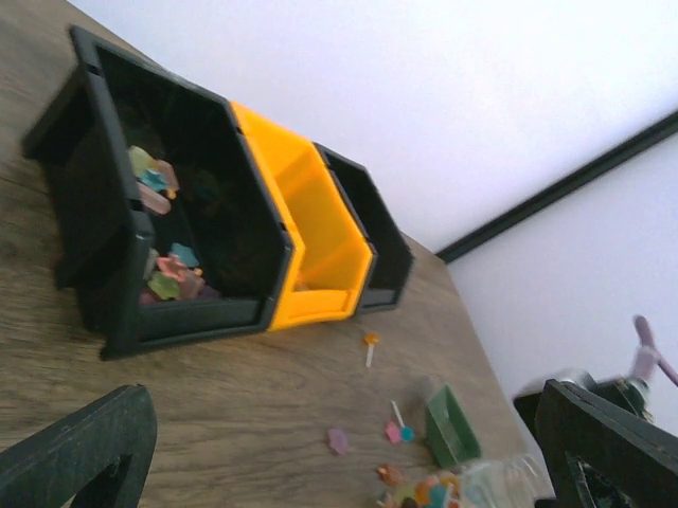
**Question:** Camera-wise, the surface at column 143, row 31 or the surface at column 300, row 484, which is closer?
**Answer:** surface at column 300, row 484

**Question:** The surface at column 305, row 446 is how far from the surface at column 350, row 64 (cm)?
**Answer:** 43.6

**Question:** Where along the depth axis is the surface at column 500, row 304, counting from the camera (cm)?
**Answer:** 86.2

